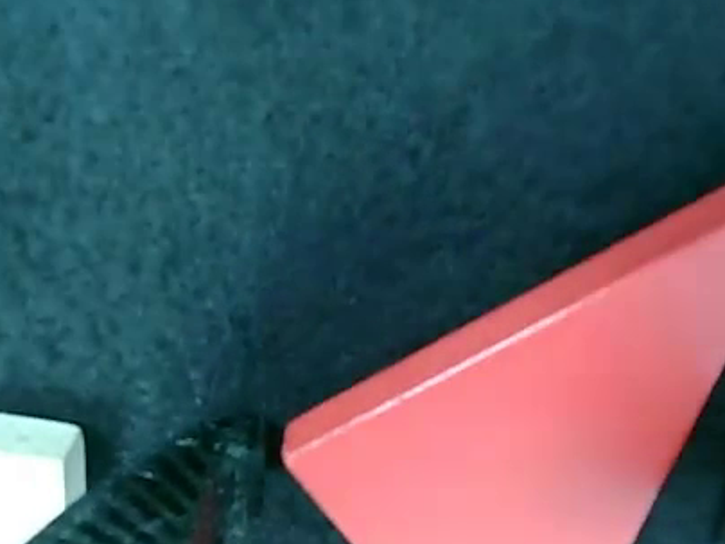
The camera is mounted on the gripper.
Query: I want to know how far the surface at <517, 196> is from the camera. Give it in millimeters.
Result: approximately 97 millimeters
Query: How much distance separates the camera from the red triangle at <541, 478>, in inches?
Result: approximately 4.3 inches
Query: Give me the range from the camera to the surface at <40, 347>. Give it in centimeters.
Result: approximately 10.6 centimeters
